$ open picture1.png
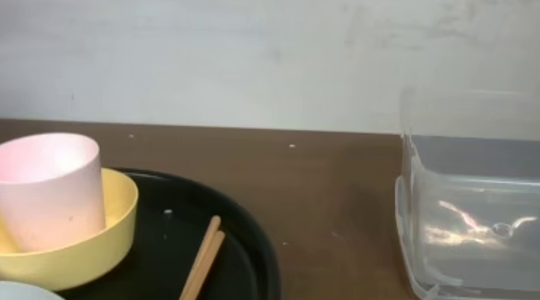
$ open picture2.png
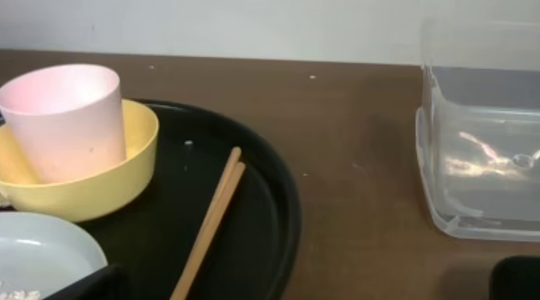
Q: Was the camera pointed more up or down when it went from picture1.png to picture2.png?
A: down
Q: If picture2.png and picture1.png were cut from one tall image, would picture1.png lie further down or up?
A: up
